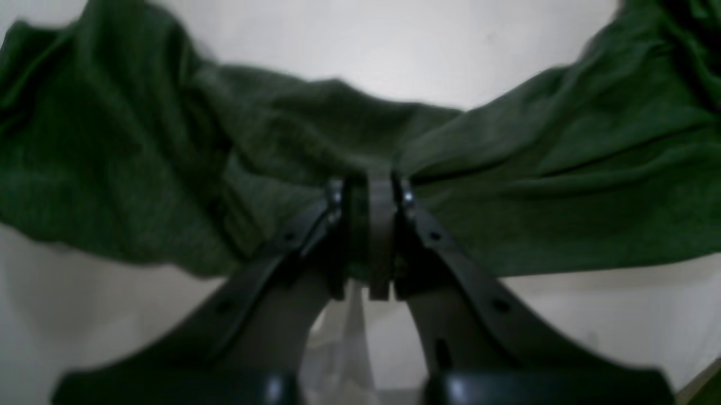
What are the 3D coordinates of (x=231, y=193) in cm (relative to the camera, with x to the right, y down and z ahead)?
(-6.1, -0.5, 13.8)

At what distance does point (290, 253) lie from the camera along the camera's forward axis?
0.077 m

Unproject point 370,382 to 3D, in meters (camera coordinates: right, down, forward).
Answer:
(0.002, 0.091, 0.156)

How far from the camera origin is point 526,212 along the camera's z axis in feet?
0.494

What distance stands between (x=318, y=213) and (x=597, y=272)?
0.513ft

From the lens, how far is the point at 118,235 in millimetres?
133

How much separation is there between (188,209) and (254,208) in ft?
0.093

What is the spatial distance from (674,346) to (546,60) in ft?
0.571

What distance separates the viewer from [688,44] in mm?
151

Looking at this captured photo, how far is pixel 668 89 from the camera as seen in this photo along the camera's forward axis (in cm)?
15.6

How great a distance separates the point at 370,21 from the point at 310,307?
0.463 ft

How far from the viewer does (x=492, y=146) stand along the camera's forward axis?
145 millimetres

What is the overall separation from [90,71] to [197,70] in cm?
4.1

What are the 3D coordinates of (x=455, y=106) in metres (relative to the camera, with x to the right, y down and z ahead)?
(0.046, -0.051, 0.158)

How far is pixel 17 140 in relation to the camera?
132 mm

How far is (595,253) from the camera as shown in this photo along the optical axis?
6.08 inches

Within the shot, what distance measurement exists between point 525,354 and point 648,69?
0.599 feet

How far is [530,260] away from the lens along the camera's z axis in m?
0.151
